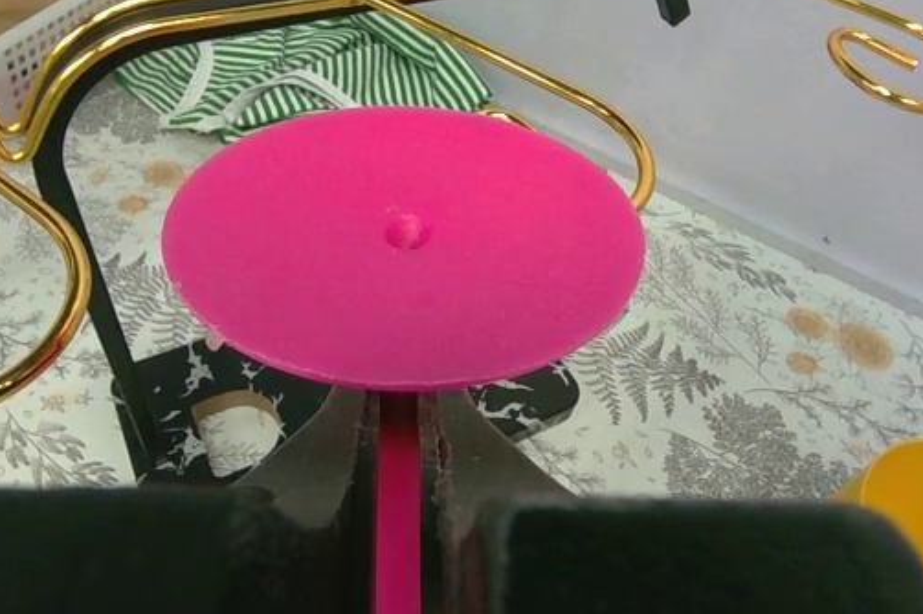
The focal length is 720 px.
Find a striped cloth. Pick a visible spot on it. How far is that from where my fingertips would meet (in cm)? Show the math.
Where the fingertips would meet: pixel (405, 362), depth ≈ 14.9 cm
Striped cloth: pixel (237, 85), depth ≈ 60.7 cm
Ahead = object depth - fingertip depth = 60.7 - 14.9 = 45.8 cm
Right of the fingertips ≈ -14.4 cm
Down from the fingertips ≈ -17.7 cm
Distance = √(ahead² + right² + down²) = √(45.8² + (-14.4)² + (-17.7)²) = 51.2 cm
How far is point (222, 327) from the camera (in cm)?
9.4
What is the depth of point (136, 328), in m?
0.477
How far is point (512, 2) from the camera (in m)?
0.611
